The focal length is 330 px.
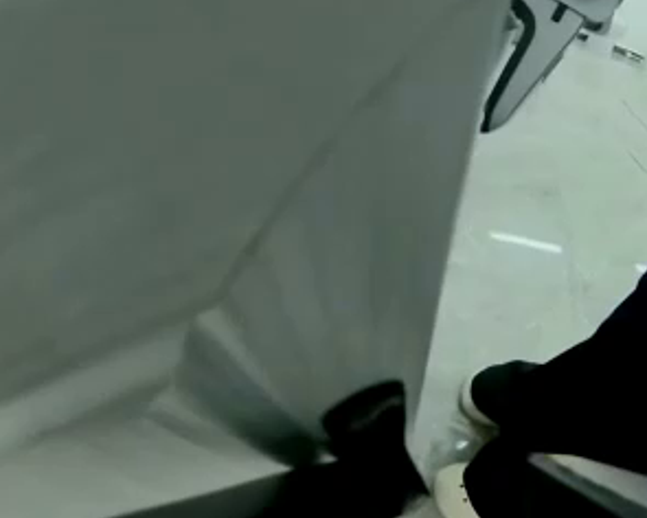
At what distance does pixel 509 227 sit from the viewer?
885mm

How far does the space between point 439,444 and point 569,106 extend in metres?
1.898

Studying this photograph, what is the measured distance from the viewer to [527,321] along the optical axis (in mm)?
675

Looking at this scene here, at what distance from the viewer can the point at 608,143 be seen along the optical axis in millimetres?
1193

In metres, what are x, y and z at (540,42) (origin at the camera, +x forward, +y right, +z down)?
(0.155, 0.116, -0.139)

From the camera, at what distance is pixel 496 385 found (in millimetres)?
532

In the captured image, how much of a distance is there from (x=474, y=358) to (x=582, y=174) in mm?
997

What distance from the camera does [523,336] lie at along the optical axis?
65.2cm

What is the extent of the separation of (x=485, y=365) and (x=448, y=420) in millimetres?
152

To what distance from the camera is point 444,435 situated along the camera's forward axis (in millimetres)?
545

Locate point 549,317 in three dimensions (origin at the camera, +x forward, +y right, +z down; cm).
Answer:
(67.2, 54.2, 14.0)

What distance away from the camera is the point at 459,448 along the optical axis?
52.2 cm

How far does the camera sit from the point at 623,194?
95.1 cm

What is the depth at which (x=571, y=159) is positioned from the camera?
1111mm

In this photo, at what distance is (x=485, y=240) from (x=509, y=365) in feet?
1.388

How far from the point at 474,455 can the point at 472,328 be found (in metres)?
0.289

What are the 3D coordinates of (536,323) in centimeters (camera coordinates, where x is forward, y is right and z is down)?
(66.8, 49.7, 15.4)
